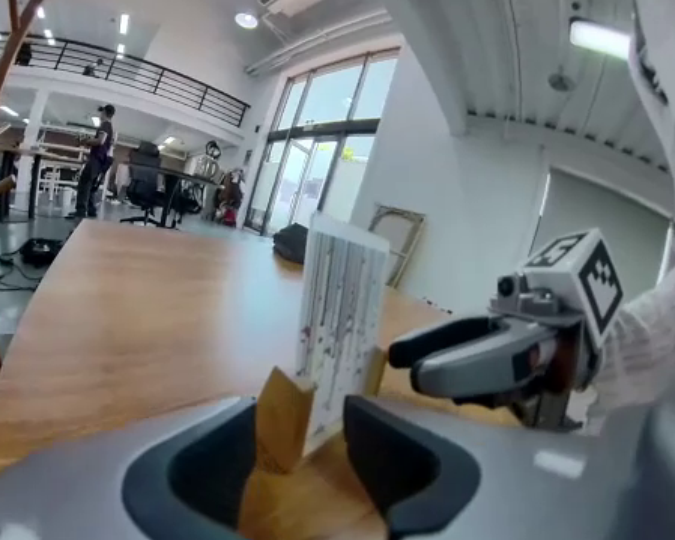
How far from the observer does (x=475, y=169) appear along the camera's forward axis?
2.555m

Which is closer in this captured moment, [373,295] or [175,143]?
[373,295]

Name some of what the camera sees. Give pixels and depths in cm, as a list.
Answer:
- card stand (284, 421): 10.4 cm

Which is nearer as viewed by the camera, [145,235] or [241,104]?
[145,235]

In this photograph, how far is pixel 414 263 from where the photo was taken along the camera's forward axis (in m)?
2.925

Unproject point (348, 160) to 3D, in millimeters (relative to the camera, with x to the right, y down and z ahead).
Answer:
(232, -2009, 4005)

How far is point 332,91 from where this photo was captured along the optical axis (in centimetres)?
423.7

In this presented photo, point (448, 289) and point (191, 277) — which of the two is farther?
point (448, 289)

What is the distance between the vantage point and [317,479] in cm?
10.5

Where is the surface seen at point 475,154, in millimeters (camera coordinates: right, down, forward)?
(1747, -1434, 2547)

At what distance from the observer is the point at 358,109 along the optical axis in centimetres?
389.3

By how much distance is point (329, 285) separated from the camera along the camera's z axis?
0.413ft

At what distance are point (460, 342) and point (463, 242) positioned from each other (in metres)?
2.823

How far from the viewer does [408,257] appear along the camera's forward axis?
9.391 feet

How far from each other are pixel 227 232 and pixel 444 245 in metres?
3.779

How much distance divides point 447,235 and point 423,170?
93.2 centimetres

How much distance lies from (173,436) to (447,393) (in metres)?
0.149

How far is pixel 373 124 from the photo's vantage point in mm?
3616
